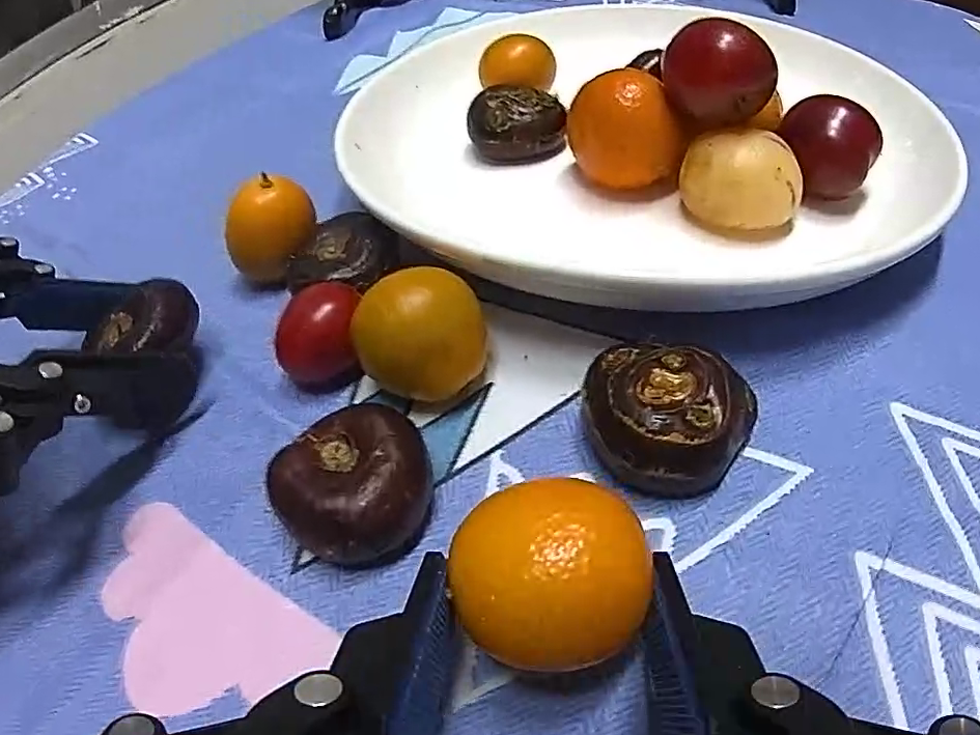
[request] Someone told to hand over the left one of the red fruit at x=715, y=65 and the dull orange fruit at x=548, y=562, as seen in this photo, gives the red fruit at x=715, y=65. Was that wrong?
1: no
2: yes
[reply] 2
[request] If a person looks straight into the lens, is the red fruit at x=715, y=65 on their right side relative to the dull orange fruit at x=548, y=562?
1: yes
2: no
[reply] 2
